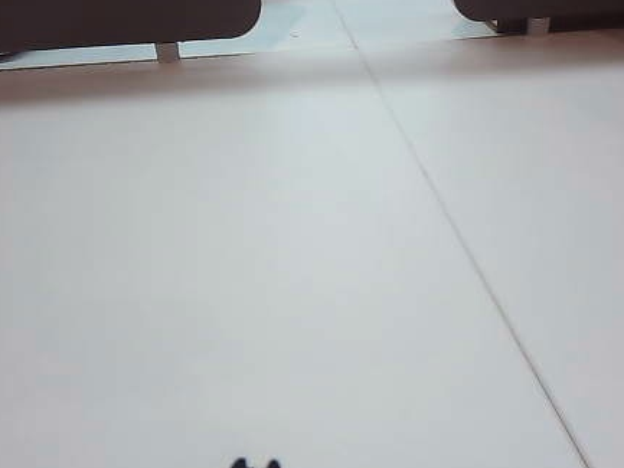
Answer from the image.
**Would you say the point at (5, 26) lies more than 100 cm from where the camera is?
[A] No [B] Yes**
[A]

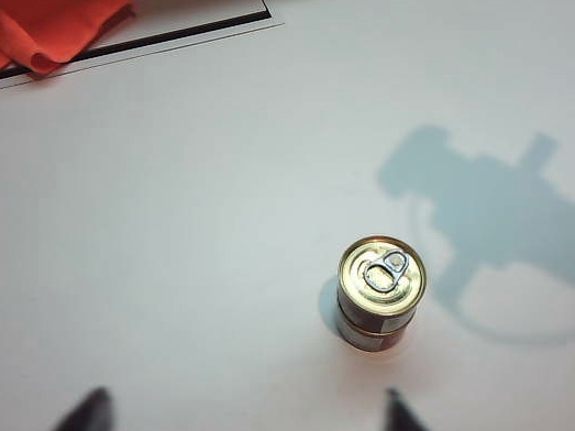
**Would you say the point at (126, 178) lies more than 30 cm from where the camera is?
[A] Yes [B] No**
[A]

